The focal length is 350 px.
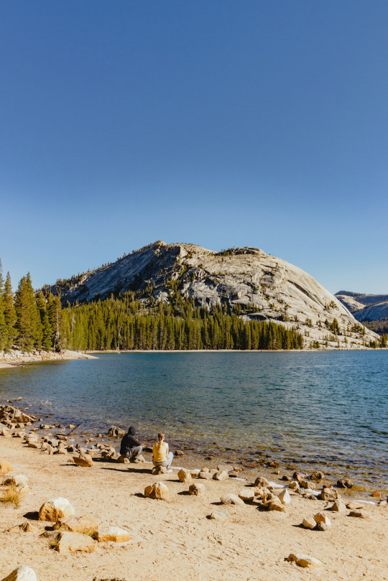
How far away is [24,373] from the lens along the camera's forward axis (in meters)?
67.9

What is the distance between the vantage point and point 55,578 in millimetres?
7164

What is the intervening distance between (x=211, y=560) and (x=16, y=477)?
9.21 meters

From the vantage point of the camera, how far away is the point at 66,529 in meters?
9.25

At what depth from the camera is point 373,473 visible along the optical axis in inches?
731

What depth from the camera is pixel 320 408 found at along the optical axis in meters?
38.0

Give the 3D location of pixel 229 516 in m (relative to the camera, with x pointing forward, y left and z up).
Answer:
(12.00, -1.23, -7.80)

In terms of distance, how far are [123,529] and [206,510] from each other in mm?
3933

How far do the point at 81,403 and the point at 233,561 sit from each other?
3458cm

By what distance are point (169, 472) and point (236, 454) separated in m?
5.44

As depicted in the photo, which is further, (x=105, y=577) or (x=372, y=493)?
(x=372, y=493)

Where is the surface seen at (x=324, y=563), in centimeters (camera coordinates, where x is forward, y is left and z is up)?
(906, -340, -711)

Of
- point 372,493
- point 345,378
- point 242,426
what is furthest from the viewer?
point 345,378

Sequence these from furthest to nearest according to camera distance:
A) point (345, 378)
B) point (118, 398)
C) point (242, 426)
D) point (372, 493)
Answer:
point (345, 378) → point (118, 398) → point (242, 426) → point (372, 493)

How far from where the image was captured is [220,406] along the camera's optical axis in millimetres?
37125

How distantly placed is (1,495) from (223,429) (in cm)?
1858

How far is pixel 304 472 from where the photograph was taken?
18719mm

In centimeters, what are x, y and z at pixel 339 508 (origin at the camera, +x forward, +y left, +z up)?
(1344, -562, -841)

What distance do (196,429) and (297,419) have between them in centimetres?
1021

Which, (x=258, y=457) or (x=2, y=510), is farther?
(x=258, y=457)

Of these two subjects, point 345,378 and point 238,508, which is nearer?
point 238,508

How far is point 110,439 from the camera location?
25.5 meters

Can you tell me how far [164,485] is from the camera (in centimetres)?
1395
